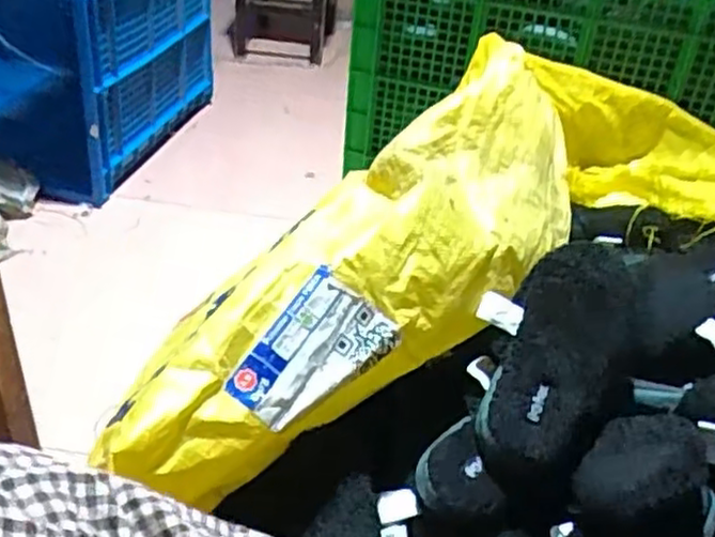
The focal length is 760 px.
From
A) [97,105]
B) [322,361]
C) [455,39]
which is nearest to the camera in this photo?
[322,361]

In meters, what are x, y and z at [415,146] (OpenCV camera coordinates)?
(0.056, -0.119, 0.741)

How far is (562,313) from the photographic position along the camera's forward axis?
2.230ft

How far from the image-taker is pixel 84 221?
139.1cm

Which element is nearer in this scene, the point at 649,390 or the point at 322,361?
the point at 322,361

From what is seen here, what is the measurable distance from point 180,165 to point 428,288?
106.5 centimetres

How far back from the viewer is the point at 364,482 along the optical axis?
2.074ft

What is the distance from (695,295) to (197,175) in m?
1.05

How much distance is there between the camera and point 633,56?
108.1 centimetres

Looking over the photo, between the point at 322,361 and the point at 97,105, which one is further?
the point at 97,105

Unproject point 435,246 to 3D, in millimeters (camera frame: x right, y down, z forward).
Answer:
(68, -19, 665)

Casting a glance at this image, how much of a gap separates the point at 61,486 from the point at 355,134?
1032 millimetres

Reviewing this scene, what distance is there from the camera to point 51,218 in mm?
1369

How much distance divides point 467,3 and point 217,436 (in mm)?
798

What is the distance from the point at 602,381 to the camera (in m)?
0.69

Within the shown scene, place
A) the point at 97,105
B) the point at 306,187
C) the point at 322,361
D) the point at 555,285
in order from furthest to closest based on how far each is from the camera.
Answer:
the point at 306,187, the point at 97,105, the point at 555,285, the point at 322,361

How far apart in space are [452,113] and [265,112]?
46.15 inches

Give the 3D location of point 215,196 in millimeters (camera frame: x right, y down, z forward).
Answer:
(-285, -145, 1527)

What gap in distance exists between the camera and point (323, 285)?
0.60m

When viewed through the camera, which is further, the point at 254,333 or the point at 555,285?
the point at 555,285

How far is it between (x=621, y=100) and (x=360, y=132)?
470mm

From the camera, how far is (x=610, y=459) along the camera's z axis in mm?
621

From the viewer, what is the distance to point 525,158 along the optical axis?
29.76 inches
